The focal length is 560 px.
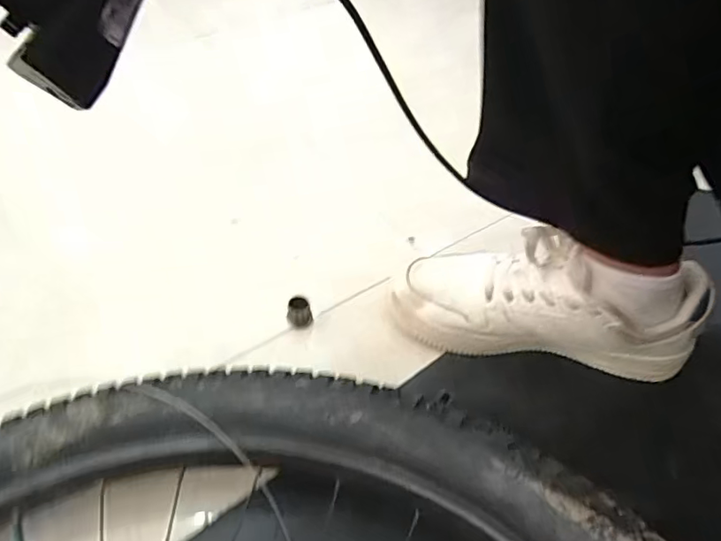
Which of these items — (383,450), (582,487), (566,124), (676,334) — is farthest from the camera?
(676,334)

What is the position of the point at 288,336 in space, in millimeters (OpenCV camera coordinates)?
(-71, 65, 548)

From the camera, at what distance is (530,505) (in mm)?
344

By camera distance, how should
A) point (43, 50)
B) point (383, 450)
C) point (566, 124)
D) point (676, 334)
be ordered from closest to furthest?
point (43, 50), point (383, 450), point (566, 124), point (676, 334)

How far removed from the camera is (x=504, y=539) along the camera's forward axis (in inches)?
13.53

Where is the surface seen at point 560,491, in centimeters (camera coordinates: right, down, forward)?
(12.3, 13.6, 34.3)

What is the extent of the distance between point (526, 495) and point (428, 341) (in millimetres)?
207

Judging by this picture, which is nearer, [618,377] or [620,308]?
[620,308]

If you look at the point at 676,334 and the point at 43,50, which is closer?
the point at 43,50

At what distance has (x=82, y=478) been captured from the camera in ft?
1.31

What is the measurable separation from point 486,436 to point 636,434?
0.18 metres

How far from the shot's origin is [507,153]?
1.410 feet

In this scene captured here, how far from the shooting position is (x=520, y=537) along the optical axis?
0.34 metres

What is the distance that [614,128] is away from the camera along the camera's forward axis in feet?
1.36

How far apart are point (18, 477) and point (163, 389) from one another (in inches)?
4.34

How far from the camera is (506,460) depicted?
0.36m

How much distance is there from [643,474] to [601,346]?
0.349 ft

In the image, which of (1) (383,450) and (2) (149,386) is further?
(2) (149,386)

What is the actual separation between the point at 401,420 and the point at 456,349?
0.16 metres

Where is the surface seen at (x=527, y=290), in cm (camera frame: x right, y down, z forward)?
(14.5, 1.7, 48.8)

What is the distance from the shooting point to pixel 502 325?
19.69 inches

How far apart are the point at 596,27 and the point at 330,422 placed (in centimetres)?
32.3

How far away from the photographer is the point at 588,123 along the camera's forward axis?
417 mm
